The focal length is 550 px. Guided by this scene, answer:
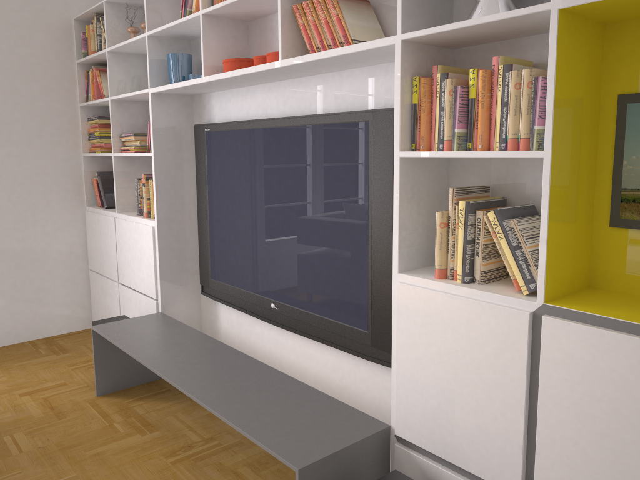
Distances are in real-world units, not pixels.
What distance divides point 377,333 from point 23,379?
2.55m

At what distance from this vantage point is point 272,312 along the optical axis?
297cm

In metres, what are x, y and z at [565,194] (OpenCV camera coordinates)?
(0.69, -0.10, 1.57)

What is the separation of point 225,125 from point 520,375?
213 cm

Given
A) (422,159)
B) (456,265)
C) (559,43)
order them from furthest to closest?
(422,159) → (456,265) → (559,43)

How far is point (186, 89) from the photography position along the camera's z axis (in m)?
3.16

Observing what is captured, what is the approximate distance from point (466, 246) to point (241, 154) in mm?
1602

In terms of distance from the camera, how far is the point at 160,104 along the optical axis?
3.41 metres

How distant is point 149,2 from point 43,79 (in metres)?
1.41

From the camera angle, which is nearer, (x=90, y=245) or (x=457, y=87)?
(x=457, y=87)

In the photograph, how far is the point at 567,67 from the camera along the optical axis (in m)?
1.50

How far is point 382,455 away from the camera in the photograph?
205 cm

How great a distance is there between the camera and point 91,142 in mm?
4462

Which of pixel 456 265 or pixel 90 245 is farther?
pixel 90 245

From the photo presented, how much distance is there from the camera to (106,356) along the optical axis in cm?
333

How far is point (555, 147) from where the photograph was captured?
1.50 m

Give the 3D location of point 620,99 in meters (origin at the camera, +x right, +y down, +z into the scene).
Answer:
(0.87, -0.37, 1.61)

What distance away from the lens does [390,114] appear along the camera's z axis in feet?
7.16

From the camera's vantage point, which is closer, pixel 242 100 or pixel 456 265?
pixel 456 265

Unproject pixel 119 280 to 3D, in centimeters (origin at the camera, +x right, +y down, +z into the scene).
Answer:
(-146, 38, 403)

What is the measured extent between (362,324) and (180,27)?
1948 mm

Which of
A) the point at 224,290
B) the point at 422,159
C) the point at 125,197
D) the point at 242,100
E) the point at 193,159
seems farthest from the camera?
the point at 125,197

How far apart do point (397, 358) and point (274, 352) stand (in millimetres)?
1273
